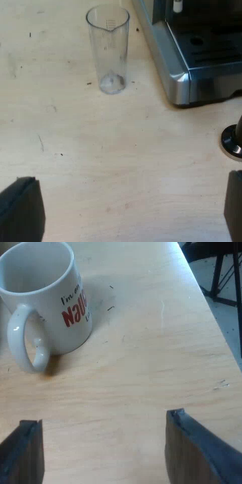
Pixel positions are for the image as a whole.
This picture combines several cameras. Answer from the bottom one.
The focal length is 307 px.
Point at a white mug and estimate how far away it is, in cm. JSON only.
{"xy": [44, 302], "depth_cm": 28.5}
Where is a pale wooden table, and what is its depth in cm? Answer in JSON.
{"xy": [143, 368], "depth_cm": 32.2}
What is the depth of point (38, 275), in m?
0.34
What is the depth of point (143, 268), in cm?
40.8
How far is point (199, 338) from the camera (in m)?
0.33
